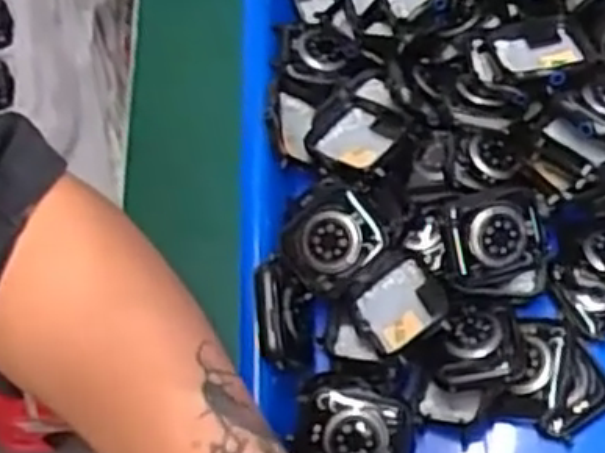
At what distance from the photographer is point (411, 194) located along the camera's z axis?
402 millimetres

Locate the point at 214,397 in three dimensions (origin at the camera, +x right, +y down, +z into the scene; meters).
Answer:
(-0.028, 0.058, 0.325)

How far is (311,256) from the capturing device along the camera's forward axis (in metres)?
0.40

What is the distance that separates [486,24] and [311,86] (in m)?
0.09

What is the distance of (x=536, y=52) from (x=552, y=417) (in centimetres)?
16.1

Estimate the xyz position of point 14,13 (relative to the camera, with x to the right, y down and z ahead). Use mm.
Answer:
(-201, -153, 721)

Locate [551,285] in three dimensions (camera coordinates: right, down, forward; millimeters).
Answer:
(107, 25, 395)

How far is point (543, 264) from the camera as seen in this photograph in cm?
39.2

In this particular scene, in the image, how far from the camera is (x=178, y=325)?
34.6 centimetres

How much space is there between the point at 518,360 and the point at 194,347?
0.13 meters

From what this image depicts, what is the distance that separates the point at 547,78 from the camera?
38.6 centimetres

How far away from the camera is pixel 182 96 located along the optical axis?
48.3cm

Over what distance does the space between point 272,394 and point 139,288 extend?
7.9cm

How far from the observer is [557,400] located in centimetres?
36.8

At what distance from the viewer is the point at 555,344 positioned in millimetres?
376

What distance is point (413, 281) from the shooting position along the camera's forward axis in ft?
1.29

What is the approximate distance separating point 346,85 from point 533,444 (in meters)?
0.18
